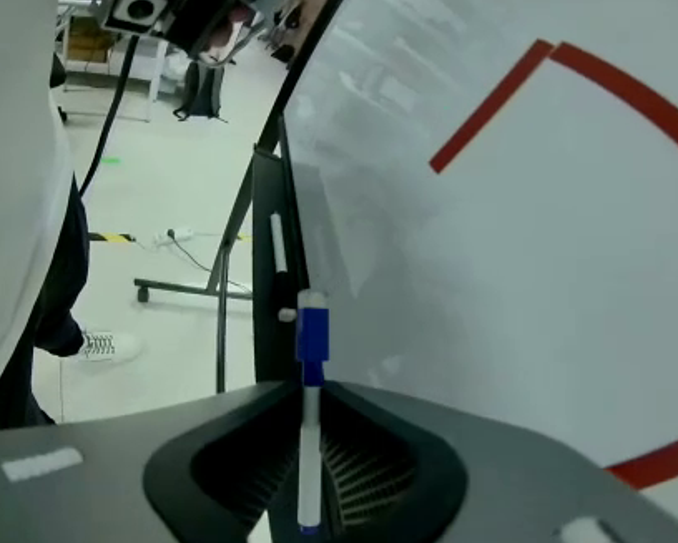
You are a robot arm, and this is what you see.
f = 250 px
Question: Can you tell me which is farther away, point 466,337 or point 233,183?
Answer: point 233,183

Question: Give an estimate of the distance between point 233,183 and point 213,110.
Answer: 84 cm

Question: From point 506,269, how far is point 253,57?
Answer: 433 cm

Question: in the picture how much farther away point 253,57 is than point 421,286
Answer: 268 cm

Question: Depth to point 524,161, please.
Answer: 8 cm

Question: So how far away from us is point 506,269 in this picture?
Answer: 9 cm

